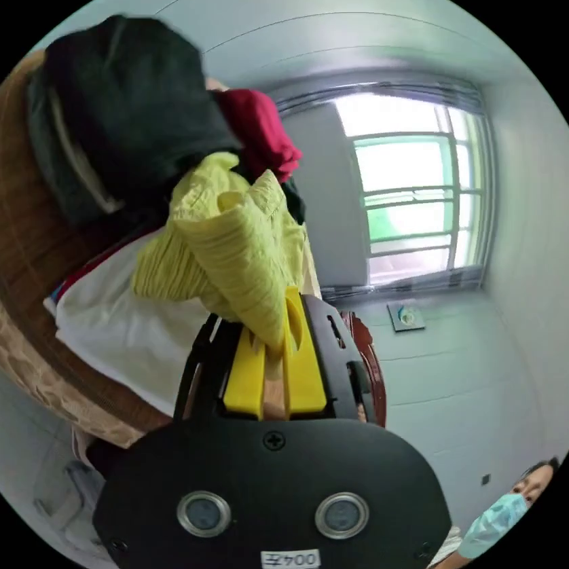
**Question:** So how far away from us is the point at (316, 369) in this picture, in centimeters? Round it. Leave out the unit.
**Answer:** 7

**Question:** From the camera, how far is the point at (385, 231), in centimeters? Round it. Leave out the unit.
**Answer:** 255

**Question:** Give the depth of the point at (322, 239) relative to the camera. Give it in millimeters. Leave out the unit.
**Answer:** 2624

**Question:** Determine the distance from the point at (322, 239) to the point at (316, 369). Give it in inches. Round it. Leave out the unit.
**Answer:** 106

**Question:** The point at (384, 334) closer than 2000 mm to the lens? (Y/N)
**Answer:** N

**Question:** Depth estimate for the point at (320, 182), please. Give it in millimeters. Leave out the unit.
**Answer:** 2178

